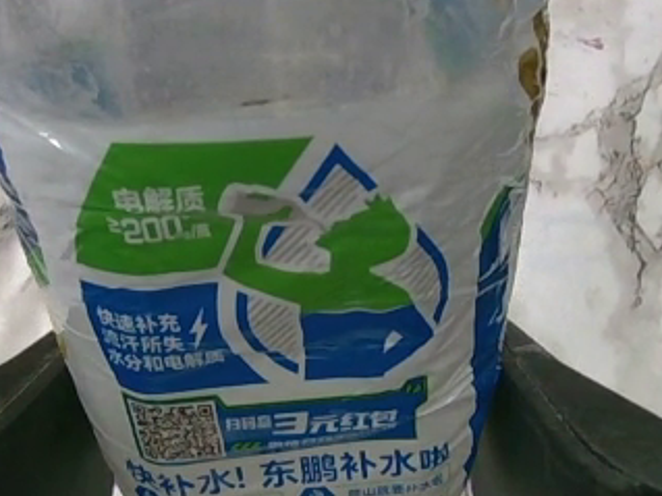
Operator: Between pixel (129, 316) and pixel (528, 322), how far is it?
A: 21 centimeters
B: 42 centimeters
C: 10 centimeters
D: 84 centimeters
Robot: A
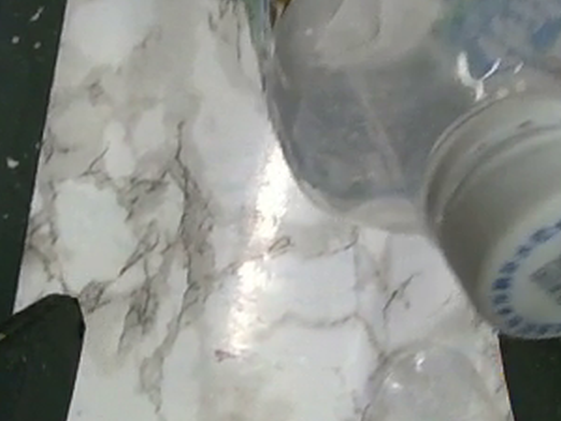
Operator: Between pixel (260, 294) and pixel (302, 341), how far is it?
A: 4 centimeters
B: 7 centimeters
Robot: A
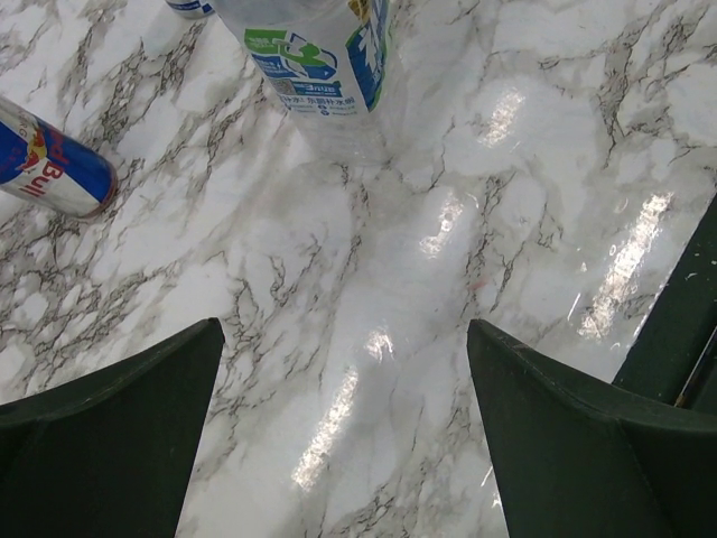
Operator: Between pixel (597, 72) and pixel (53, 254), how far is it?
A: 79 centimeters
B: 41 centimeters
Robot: B
